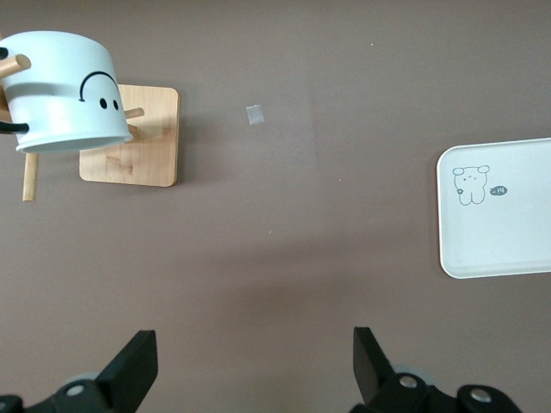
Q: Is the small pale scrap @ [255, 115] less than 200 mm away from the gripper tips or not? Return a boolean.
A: False
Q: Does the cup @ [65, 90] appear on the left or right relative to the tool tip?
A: Left.
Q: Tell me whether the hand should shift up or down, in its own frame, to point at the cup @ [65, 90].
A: Up.
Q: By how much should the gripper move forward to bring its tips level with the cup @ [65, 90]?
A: 11.8 cm.
